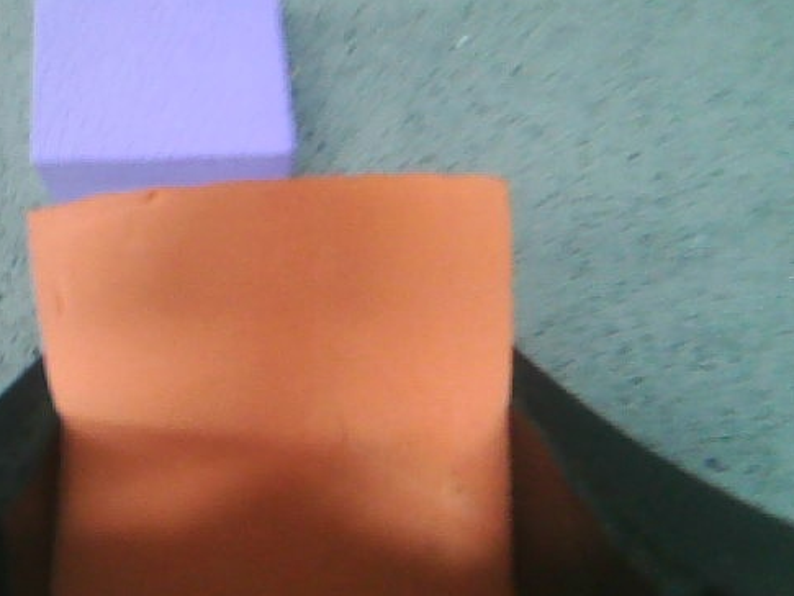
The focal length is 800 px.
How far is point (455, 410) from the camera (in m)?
0.092
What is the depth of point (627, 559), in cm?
6.8
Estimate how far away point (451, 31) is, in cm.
27.3
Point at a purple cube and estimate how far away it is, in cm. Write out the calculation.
Position in the image: (159, 89)
Edges: (34, 74), (286, 71)
Span in the image = sqrt((286 - 34)**2 + (74 - 71)**2) = 252 px
Real span ~ 6.0 cm
Depth = focal length * real span / span in the image = 800 * 6.0 / 252 = 19.0 cm
